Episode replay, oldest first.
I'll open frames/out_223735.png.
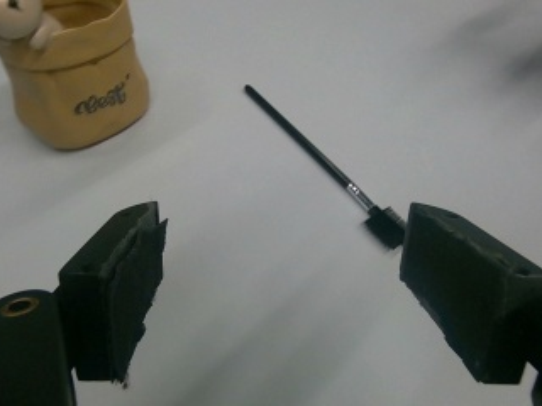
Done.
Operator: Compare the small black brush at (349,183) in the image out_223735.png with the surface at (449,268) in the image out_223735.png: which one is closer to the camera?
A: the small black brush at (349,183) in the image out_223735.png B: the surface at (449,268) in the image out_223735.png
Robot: B: the surface at (449,268) in the image out_223735.png
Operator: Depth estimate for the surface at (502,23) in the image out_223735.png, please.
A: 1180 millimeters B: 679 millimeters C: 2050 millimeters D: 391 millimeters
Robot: D: 391 millimeters
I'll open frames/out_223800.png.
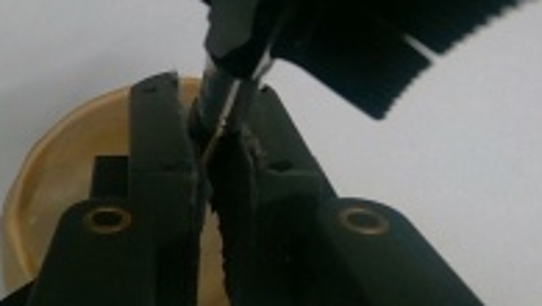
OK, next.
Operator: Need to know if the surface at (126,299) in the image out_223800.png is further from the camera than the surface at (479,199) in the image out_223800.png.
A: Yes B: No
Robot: B: No
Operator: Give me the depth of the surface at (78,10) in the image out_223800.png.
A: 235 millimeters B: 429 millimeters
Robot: A: 235 millimeters
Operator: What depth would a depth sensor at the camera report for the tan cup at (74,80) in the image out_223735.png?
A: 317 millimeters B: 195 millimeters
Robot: B: 195 millimeters
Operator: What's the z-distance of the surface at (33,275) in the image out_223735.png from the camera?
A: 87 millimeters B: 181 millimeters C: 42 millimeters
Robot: B: 181 millimeters
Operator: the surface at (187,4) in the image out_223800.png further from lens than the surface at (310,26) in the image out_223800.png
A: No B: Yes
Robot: B: Yes
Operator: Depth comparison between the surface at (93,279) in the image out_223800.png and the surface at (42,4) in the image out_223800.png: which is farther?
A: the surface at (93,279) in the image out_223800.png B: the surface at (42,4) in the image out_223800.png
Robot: B: the surface at (42,4) in the image out_223800.png
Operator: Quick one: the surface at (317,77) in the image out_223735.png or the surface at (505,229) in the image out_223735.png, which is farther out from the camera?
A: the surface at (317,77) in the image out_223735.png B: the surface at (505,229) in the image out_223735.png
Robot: A: the surface at (317,77) in the image out_223735.png
